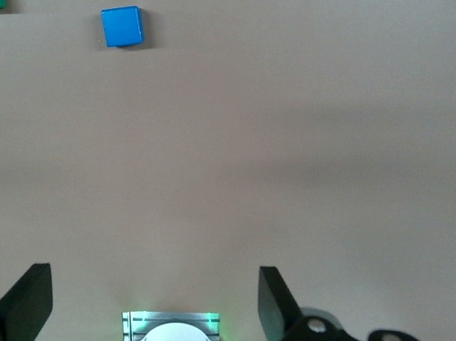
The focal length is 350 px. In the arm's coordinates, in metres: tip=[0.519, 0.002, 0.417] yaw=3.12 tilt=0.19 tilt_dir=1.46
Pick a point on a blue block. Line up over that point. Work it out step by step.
Blue block: at (122, 22)
Where the gripper would land: (176, 106)
Gap right in the image ≈ -0.065 m
Gap up in the image ≈ 0.125 m
Image right, in the arm's axes = (cos(yaw), sin(yaw)) = (cos(3.12), sin(3.12)) = (-1.000, 0.022)
Image up, in the arm's axes = (-sin(yaw), cos(yaw)) = (-0.022, -1.000)
Move = gap right · image right + gap up · image up = -0.065 · (-1.000, 0.022) + 0.125 · (-0.022, -1.000) = (0.062, -0.126) m
Target = tip + move = (0.519, 0.002) + (0.062, -0.126) = (0.581, -0.124) m
Length of the move = √(0.062² + (-0.126)²) = 0.140 m
Already lined up (within 0.02 m)? 0.140 ≥ 0.02, so no
